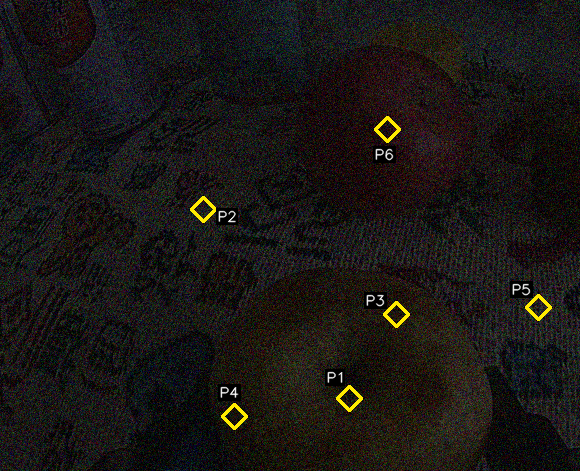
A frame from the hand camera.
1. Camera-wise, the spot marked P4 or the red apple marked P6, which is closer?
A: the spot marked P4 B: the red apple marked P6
A: the spot marked P4
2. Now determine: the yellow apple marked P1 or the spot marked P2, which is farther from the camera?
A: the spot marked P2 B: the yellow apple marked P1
A: the spot marked P2
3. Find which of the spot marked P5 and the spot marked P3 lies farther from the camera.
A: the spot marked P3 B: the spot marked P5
B: the spot marked P5
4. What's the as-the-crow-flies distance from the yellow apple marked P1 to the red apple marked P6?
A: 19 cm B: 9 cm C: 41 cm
B: 9 cm
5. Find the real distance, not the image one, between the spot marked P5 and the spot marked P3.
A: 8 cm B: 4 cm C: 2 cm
A: 8 cm
